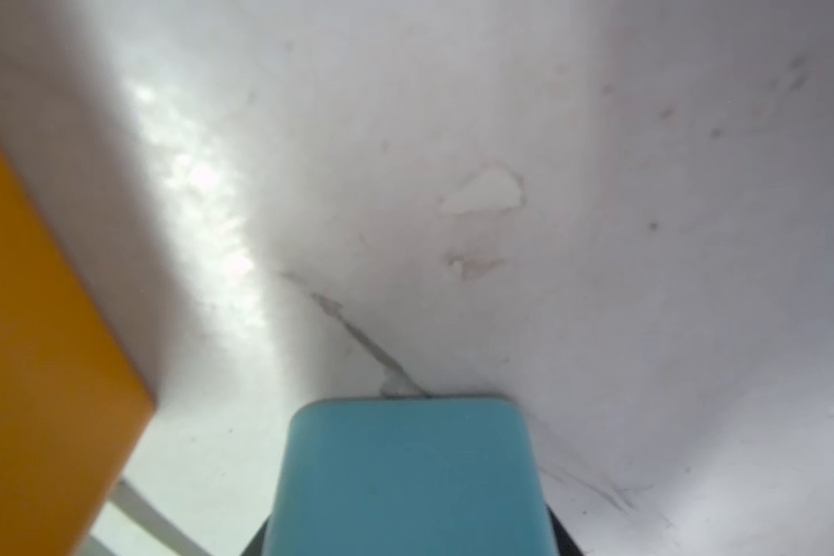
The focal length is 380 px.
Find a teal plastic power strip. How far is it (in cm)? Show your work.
Pixel: (409, 470)
Opposite edges: (269, 518), (549, 518)
Size in pixels = 549 - 269 = 280 px
Actual size ≈ 4.6 cm
Depth = focal length × actual size / size in pixels = 380 × 4.6 / 280 = 6.2 cm
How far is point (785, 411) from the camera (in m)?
0.089
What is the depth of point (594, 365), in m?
0.074
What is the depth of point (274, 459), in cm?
8.5
